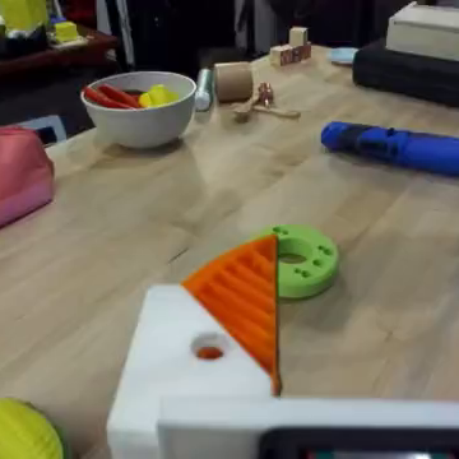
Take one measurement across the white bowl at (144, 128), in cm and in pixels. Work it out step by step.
Physical size ≈ 13.5 cm
Edges: (87, 109), (193, 109)
Apparent size = 193 − 87 = 106 px
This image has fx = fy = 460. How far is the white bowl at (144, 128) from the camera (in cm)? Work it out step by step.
Distance = focal length × physical size ÷ apparent size = 460 × 13.5 ÷ 106 = 58.6 cm
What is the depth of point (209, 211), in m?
0.520
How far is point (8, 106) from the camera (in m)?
3.046
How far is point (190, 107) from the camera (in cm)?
63.3
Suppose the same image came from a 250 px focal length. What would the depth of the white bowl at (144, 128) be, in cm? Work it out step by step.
Distance = focal length × physical size ÷ apparent size = 250 × 13.5 ÷ 106 = 31.8 cm
